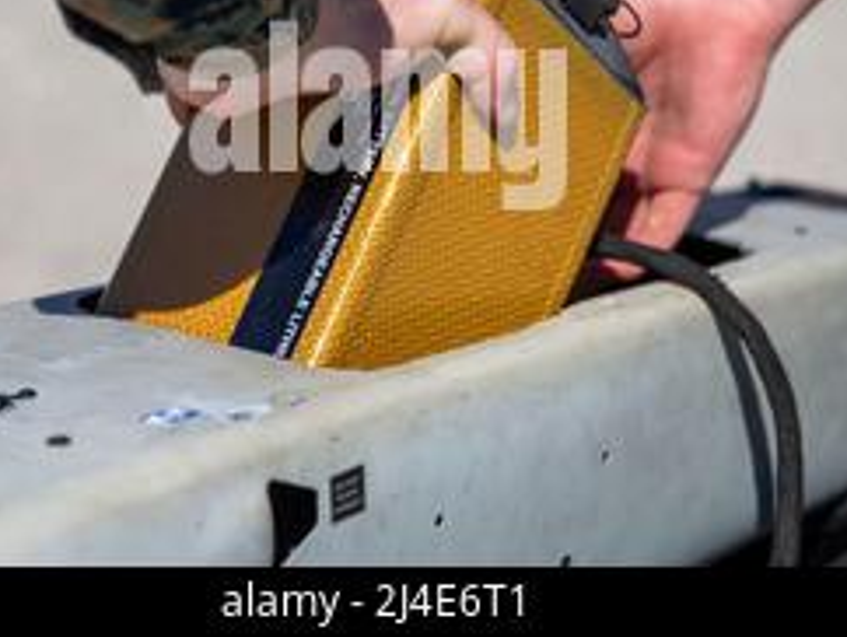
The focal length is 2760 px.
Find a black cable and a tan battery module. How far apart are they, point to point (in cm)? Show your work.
Black cable: pixel (764, 372), depth ~ 111.3 cm
Tan battery module: pixel (400, 204), depth ~ 105.5 cm
Gap across the image ~ 16.2 cm
Depth gap = 111.3 - 105.5 = 5.8 cm
Distance = sqrt(gap across the image**2 + depth gap**2) = sqrt(16.2**2 + 5.8**2) = 17.2 cm
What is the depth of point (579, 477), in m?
1.083
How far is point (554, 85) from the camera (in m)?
1.100
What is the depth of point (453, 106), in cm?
106.5
